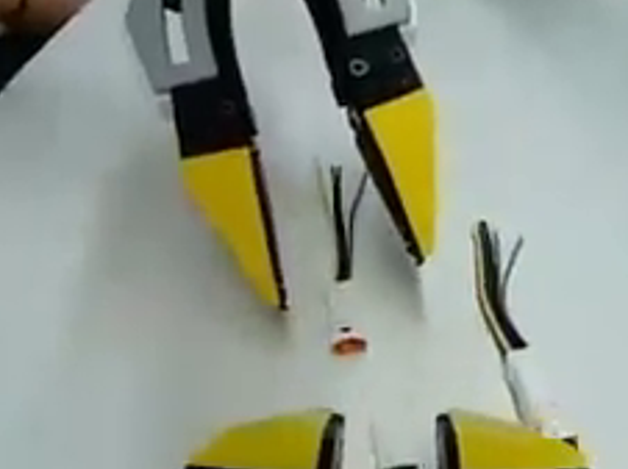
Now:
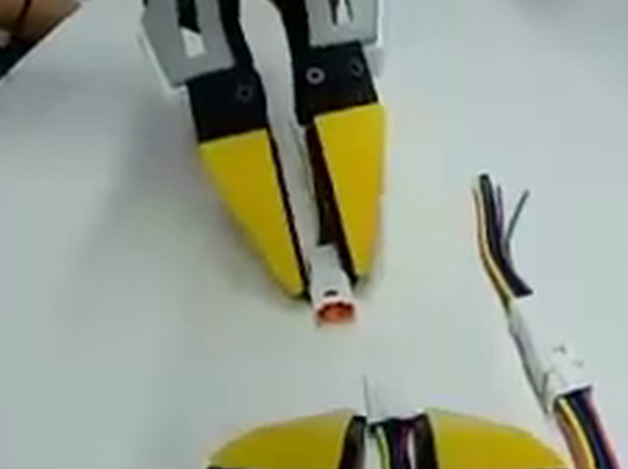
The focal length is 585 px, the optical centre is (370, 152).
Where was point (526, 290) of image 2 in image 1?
[521, 342]
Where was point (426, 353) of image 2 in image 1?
[430, 400]
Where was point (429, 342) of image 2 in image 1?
[432, 389]
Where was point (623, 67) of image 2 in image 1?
[616, 103]
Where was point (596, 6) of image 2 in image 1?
[590, 32]
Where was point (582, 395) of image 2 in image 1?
[573, 441]
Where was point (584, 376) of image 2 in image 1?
[570, 423]
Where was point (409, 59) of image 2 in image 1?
hidden
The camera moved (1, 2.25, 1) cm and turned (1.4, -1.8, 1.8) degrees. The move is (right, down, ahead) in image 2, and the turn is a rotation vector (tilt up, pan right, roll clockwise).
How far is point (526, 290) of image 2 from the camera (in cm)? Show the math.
Match in image 1: (521, 342)
Lens distortion: too large to triangulate
Depth by eye ≈ 16.0 cm
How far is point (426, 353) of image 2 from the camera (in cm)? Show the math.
Match in image 1: (430, 400)
Lens distortion: too large to triangulate
Depth by eye ≈ 14.4 cm
